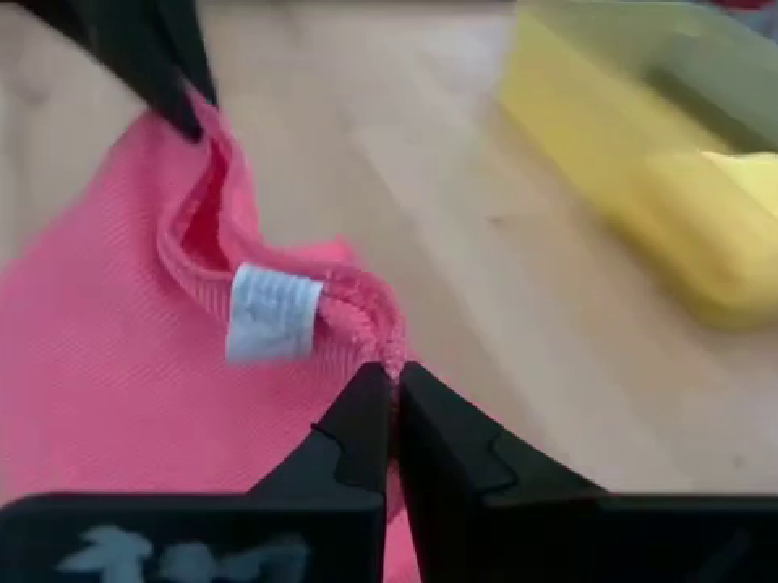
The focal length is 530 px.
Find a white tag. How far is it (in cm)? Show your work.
Pixel: (276, 297)
Edge pixels: (265, 357), (279, 273)
Span in pixels = sqrt((279 - 265)**2 + (357 - 273)**2) = 85 px
True span ~ 1.9 cm
Distance from the camera = focal length * true span / span in pixels = 530 * 1.9 / 85 = 11.8 cm
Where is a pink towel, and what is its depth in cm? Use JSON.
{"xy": [125, 413], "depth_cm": 16.5}
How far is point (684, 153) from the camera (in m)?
0.273
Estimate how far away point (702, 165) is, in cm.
27.0
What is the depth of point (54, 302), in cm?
17.7
